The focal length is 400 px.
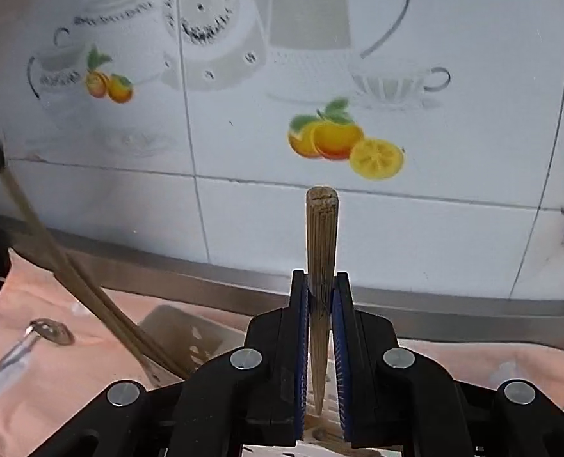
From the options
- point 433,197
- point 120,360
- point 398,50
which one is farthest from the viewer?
point 120,360

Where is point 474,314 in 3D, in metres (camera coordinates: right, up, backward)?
(0.190, -0.090, -0.356)

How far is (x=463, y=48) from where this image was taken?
0.253 metres

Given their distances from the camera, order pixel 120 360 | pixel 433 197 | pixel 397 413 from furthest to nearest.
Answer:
pixel 120 360 → pixel 433 197 → pixel 397 413

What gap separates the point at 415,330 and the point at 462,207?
138 mm

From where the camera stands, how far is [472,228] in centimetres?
33.2

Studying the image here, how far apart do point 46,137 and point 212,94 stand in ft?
0.839

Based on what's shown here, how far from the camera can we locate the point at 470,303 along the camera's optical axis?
0.366 meters

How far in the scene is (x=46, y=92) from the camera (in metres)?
0.389

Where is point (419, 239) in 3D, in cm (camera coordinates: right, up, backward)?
(12.8, -1.2, -35.4)

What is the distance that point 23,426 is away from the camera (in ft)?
1.163

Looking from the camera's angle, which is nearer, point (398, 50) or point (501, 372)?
point (398, 50)

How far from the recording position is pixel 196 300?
0.447m

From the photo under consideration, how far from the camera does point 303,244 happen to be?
39.4 centimetres

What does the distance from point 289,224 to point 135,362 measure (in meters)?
0.272

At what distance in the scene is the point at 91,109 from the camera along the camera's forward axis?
381mm

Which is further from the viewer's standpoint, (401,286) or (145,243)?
(145,243)

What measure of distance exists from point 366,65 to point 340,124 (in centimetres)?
5.6

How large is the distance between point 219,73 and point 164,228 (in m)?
0.197

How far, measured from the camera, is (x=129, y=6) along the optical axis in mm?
307

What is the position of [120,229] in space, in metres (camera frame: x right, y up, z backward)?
(-0.204, -0.005, -0.467)

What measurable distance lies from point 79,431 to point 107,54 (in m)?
0.380

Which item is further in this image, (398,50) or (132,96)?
(132,96)
